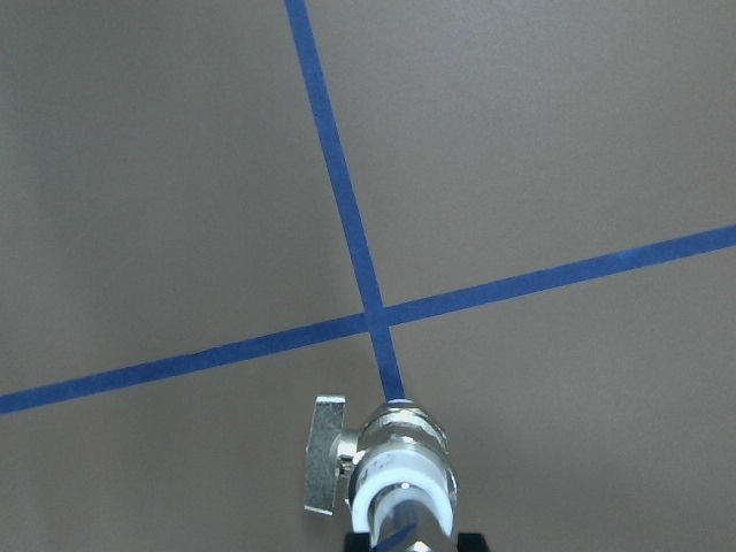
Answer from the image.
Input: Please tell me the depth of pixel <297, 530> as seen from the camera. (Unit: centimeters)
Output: Its depth is about 27.6 cm.
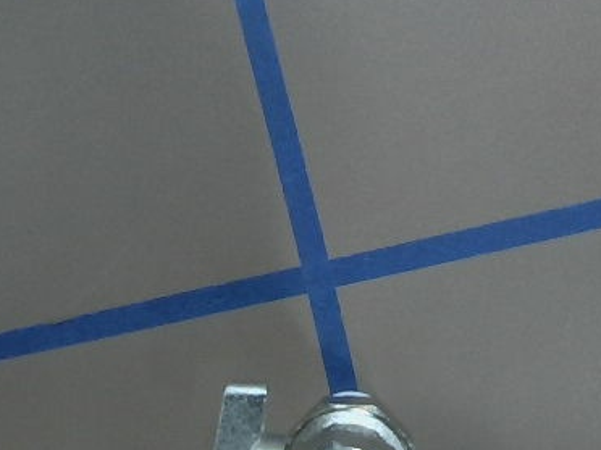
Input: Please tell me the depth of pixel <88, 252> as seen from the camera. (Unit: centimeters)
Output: Its depth is about 27.2 cm.
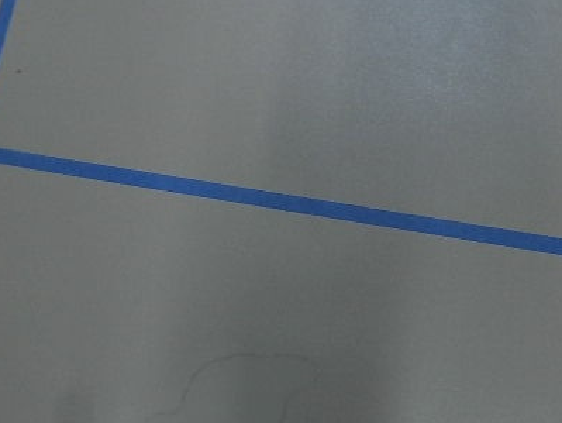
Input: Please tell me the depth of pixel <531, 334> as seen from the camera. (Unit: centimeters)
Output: Its depth is about 37.3 cm.
